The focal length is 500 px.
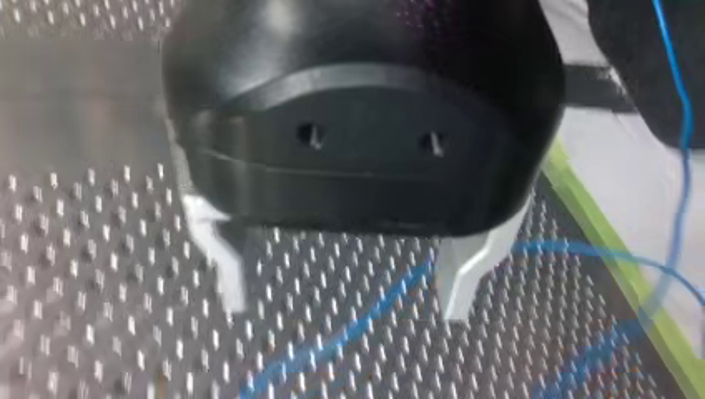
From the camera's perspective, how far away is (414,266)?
349 millimetres

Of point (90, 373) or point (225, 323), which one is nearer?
point (90, 373)

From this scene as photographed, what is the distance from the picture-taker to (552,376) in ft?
1.160

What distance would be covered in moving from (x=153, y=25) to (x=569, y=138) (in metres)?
0.362

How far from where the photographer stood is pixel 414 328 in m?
0.330

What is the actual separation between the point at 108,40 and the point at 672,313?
18.88 inches

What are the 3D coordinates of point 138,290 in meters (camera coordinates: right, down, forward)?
(-0.120, 0.041, 0.278)

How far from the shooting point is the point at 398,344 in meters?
0.321

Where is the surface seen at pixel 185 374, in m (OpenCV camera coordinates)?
(-0.092, 0.085, 0.269)

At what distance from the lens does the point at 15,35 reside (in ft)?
1.031

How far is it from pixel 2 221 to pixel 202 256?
103 millimetres

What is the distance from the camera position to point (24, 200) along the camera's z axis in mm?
276

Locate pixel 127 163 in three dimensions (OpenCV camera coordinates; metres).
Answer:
(-0.139, -0.031, 0.306)

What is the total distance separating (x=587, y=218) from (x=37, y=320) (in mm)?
402

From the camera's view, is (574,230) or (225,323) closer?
(225,323)

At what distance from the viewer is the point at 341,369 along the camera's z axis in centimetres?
30.1

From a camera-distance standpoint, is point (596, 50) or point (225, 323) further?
point (596, 50)

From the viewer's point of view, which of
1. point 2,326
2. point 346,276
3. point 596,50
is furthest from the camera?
point 596,50

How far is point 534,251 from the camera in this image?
1.295 ft

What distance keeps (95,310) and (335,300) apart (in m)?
0.134

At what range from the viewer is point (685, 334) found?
1.375ft

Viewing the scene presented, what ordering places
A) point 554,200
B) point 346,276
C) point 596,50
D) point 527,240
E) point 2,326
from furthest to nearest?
point 596,50 → point 554,200 → point 527,240 → point 346,276 → point 2,326

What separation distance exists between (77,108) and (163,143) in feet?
0.175
